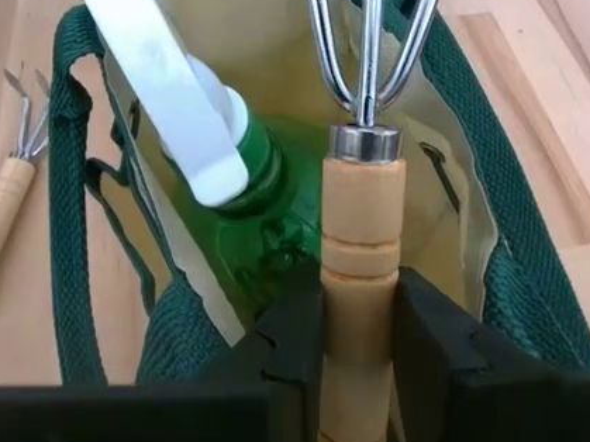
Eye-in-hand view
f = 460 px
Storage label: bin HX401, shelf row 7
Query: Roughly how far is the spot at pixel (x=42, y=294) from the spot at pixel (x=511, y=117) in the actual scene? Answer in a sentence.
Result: The distance from the spot at pixel (x=42, y=294) to the spot at pixel (x=511, y=117) is 31.5 cm.
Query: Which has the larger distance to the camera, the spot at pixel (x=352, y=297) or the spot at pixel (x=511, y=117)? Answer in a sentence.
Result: When the spot at pixel (x=352, y=297) and the spot at pixel (x=511, y=117) are compared by camera distance, the farther is the spot at pixel (x=511, y=117).
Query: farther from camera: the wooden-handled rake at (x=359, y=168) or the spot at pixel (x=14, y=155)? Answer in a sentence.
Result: Between the spot at pixel (x=14, y=155) and the wooden-handled rake at (x=359, y=168), the one that lies farther from the camera is the spot at pixel (x=14, y=155).
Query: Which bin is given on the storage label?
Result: The bin on the label is HX401.
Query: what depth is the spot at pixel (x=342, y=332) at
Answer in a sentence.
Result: From the lens, the spot at pixel (x=342, y=332) is about 9.6 cm away.
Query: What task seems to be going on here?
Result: Moving a garden tool into or out of a bag
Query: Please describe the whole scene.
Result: A dark gripper holds a wooden-handled tool with metal prongs over an open tan bag with green trim. Inside the bag is a green bottle with a white top. The bag sits on a light wooden surface, and another pronged tool with a wooden handle lies to the left.
